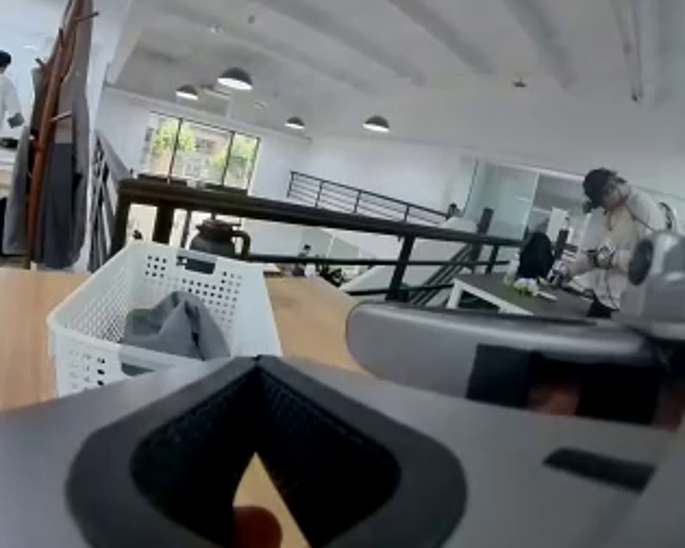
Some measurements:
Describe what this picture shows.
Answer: A wrist or gripper camera looks over a wooden table with a white basket in a bright, white-walled upper-floor room with dark railings, hanging lamps and a person in a dark cap standing at another table.
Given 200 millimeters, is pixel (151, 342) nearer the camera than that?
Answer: Nope
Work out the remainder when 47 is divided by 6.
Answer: The remainder is 5.
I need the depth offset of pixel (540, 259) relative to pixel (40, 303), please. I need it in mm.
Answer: 2388 millimeters
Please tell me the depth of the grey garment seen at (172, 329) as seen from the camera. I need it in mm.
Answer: 420 millimeters
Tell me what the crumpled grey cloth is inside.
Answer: The crumpled grey cloth is inside a white plastic basket with holes in its sides.
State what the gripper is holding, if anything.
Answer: The gripper does not appear to be holding anything.
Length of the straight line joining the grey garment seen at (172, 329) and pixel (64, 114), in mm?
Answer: 984 millimeters
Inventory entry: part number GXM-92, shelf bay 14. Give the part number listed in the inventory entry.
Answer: GXM-92
